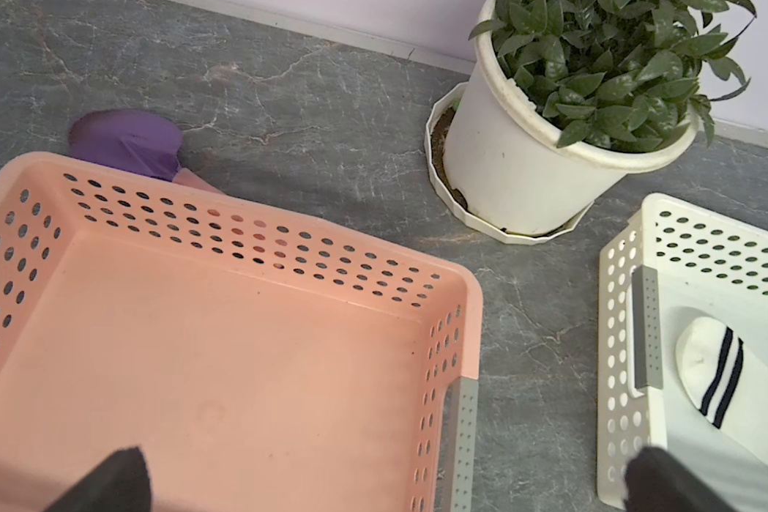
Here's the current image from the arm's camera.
What's the offset between my fingertips and the potted plant, per axis of my own frame? Answer in millimetres. Roughly is fine. Format: JSON Positive means right and down and forward.
Answer:
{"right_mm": 155, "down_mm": -27, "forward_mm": 293}
Along the gripper's forward direction, how far do the fingertips have left to the pink basket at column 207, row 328? Answer in millimetres. Roughly is fine. Format: JSON
Answer:
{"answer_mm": 209}
What's the lateral misalignment of the pink basket relative to the jaws? Answer in millimetres. Roughly is fine. Format: JSON Count right as positive.
Answer:
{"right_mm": -119}
does the tool need to go right to center on the plant pot at column 525, row 182
Format: JSON
Answer:
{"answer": true}
What distance along the pointing axis separates the jaws from the plant pot at column 525, row 182? Answer in millimetres. Roughly is fine. Format: JSON
Answer:
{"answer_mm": 268}
